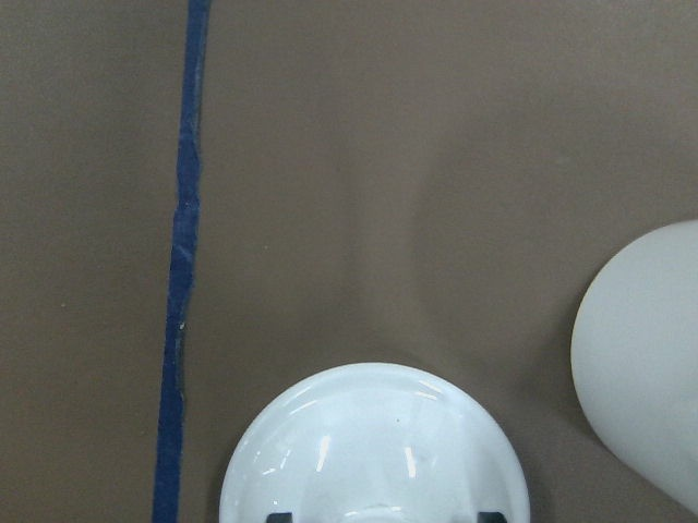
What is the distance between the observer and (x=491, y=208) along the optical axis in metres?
0.19

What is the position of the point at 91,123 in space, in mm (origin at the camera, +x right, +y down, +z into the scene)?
(-98, -53, 192)

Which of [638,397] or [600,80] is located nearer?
[638,397]

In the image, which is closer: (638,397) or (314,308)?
(638,397)

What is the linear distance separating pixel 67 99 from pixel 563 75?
0.19 metres

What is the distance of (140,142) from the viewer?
0.19 metres

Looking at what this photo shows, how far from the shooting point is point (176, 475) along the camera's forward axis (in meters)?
0.19

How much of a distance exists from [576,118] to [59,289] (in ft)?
0.67

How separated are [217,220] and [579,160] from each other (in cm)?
13.7

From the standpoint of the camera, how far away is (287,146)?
0.626 feet

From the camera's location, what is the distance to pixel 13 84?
0.632 feet

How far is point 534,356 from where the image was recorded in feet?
0.62

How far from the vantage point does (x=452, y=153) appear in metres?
0.19

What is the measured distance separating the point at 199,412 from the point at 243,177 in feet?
0.29

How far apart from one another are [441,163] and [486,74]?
38 mm

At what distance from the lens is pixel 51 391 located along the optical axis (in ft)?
0.63

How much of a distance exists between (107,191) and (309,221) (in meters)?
0.08

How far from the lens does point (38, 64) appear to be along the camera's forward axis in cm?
19.2

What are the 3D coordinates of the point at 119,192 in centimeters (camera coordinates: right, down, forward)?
(-8.7, -2.7, 19.2)

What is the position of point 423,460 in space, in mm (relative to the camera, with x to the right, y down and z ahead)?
(26, 67, 175)

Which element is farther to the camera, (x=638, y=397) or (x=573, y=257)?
(x=573, y=257)
